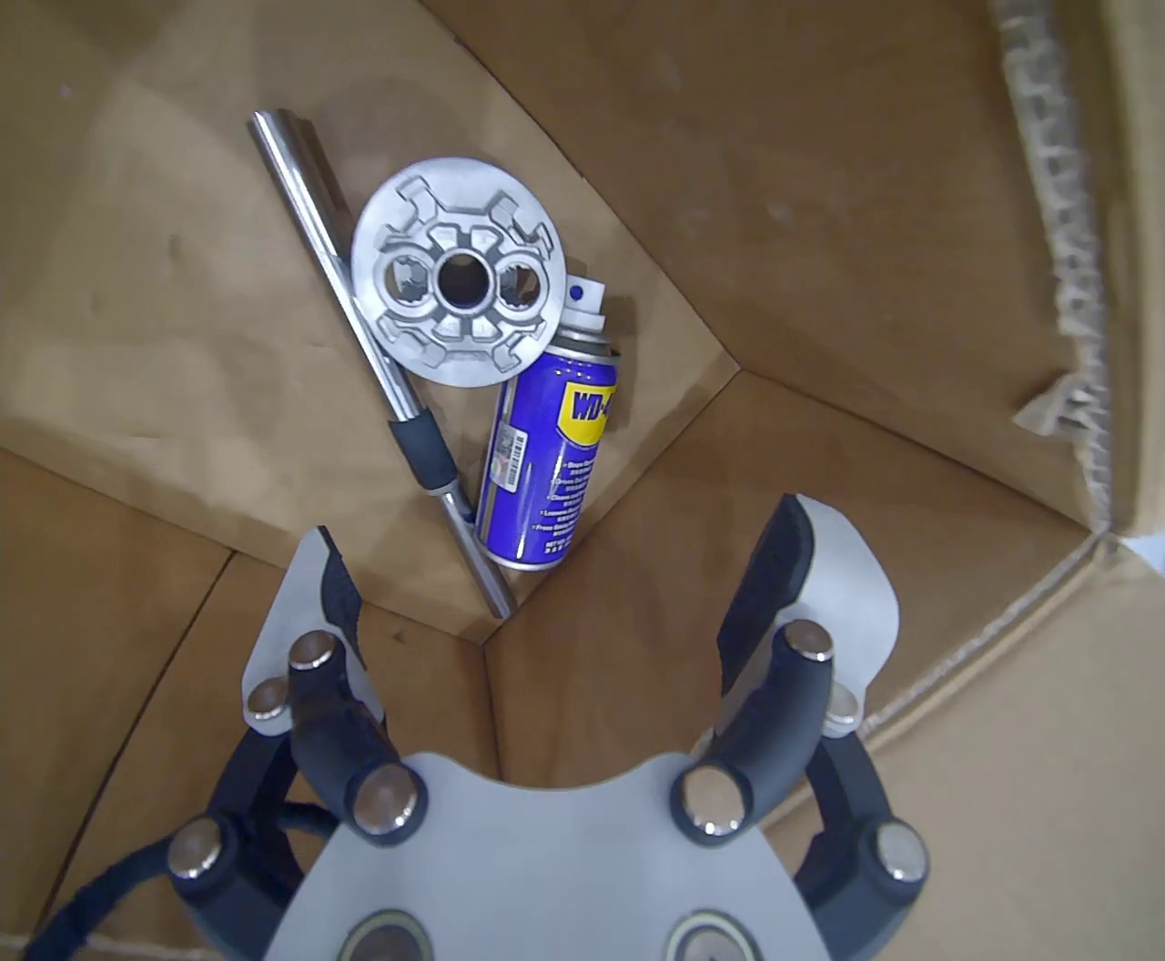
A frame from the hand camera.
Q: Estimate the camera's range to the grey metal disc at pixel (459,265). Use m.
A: ~0.123 metres
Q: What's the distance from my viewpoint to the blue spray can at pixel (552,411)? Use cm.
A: ~16.0 centimetres
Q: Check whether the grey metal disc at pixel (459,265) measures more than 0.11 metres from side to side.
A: no
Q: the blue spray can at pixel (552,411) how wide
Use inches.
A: ~1.7 inches
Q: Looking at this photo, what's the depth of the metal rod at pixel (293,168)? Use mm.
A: ~130 millimetres
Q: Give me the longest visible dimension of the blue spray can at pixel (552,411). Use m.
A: ~0.118 metres
